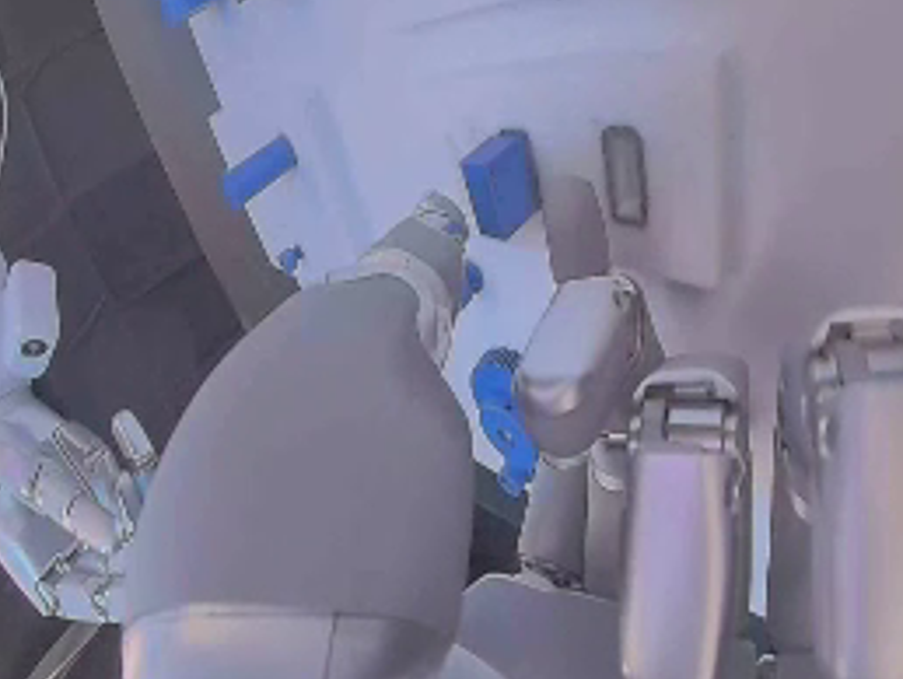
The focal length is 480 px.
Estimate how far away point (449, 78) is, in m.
0.15
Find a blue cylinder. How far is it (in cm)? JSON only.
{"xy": [267, 166], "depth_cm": 21.7}
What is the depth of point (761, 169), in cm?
10.3
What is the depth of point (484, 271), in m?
0.20
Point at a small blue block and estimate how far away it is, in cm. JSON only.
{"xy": [498, 176], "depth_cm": 13.1}
